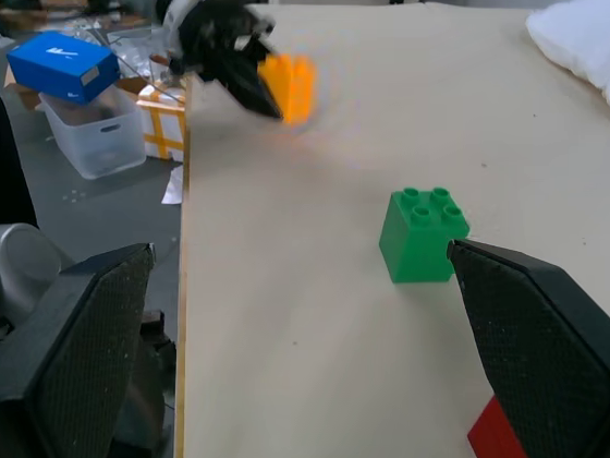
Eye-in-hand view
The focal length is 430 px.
Q: Tell me the distance from the viewpoint to pixel (584, 336). (Unit: inches)
A: 2.5 in.
Q: Check: pixel (374, 455) nearer than 10 in to camera? Return a boolean.
A: True
Q: Which one is more in the foreground, pixel (193, 187) or pixel (197, 360)?
A: Pixel (197, 360).
Q: Estimate depth: pixel (529, 313). (Unit: inches)
A: 2.9 in.
Q: In this picture, how far from the camera is pixel (342, 378) (inches)?
A: 7.3 in.
Q: Where along the depth axis is pixel (519, 334), counting from the camera (inches)?
A: 3.0 in.
